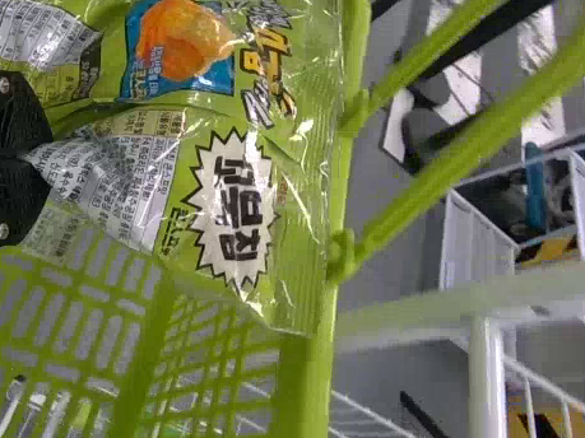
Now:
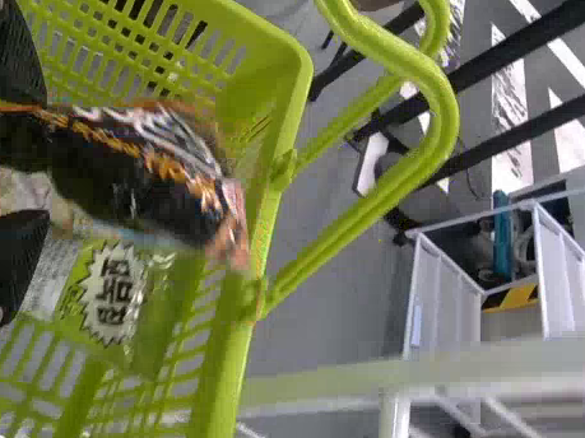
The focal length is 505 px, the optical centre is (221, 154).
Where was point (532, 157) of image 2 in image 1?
[562, 108]
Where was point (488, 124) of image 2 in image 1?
[515, 76]
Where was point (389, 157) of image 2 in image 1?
[416, 112]
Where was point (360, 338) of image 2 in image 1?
[393, 295]
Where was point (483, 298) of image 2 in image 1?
[517, 252]
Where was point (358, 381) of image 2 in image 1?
[440, 308]
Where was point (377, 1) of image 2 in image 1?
out of view
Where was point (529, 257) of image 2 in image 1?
[565, 208]
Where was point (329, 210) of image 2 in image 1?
[356, 170]
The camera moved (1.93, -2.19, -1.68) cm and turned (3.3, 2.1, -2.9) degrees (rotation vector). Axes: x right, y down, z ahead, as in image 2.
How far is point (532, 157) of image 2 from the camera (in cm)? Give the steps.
Match in image 1: (562, 108)
Lens distortion: small
With the camera's turn undone = (562, 108) rotated by (-3.3, -2.1, 2.9) degrees = (536, 154)
Disparity in x = 536 - 532 = 4 px, too small to triangulate
Depth by eye ≈ 300.4 cm
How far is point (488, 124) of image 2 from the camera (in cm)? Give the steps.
Match in image 1: (515, 76)
Lens distortion: small
With the camera's turn undone = (515, 76) rotated by (-3.3, -2.1, 2.9) degrees = (492, 121)
Disparity in x = 492 - 488 = 4 px, too small to triangulate
Depth by eye ≈ 283.2 cm
